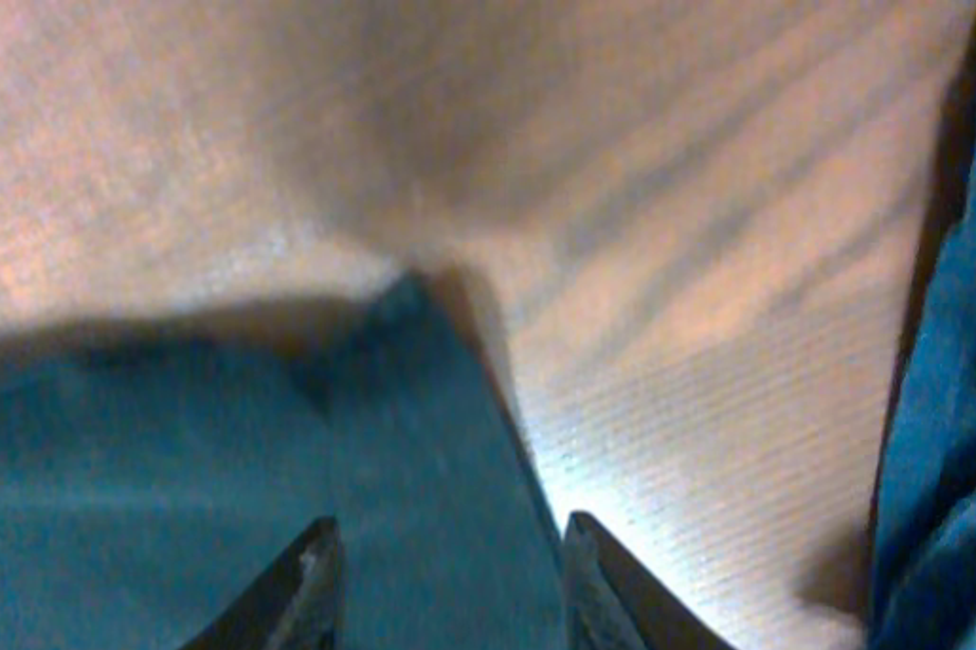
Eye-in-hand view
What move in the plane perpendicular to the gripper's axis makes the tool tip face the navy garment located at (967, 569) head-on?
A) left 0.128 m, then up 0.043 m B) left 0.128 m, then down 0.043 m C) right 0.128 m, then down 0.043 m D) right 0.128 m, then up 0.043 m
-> C) right 0.128 m, then down 0.043 m
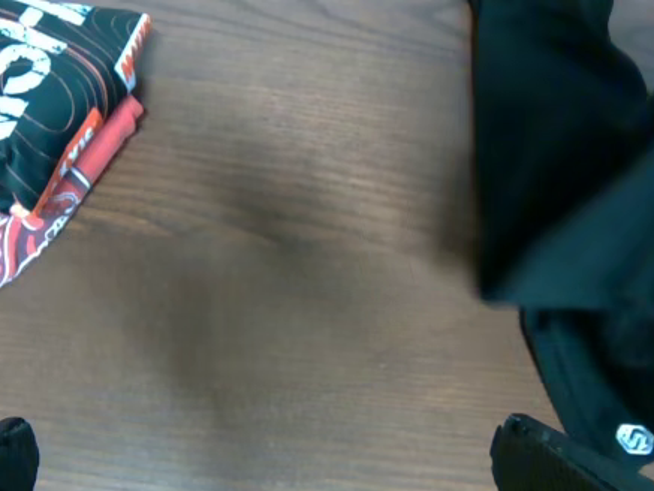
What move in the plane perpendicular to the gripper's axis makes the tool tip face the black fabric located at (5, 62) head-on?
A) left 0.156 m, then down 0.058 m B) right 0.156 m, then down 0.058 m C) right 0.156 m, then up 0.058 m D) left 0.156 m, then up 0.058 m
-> D) left 0.156 m, then up 0.058 m
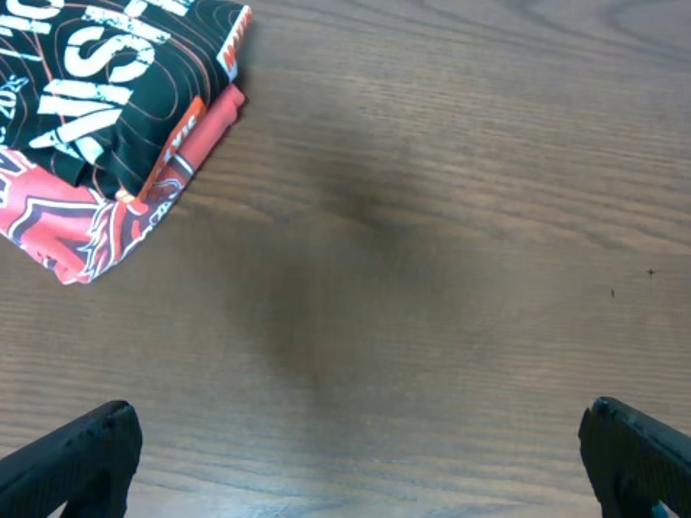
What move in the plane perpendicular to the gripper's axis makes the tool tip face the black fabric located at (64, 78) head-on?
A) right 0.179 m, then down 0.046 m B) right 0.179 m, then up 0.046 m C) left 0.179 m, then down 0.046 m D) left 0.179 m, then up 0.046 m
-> D) left 0.179 m, then up 0.046 m
